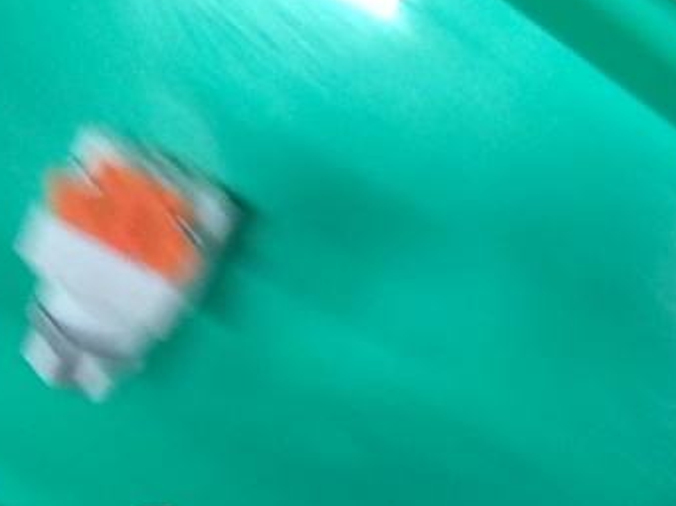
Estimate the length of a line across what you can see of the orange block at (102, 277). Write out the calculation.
Physical size ≈ 6.7 cm
Edges: (46, 382), (168, 158)
Size in pixels = √((168 - 46)² + (382 - 158)²) = 255 px
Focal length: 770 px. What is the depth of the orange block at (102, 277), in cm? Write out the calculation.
Depth = focal length · physical size / size in pixels = 770 · 6.7 / 255 = 20.2 cm
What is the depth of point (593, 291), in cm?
21.8
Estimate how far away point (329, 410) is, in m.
0.229
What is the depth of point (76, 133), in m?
0.209
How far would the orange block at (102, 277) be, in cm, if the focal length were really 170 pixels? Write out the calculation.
Depth = focal length · physical size / size in pixels = 170 · 6.7 / 255 = 4.5 cm
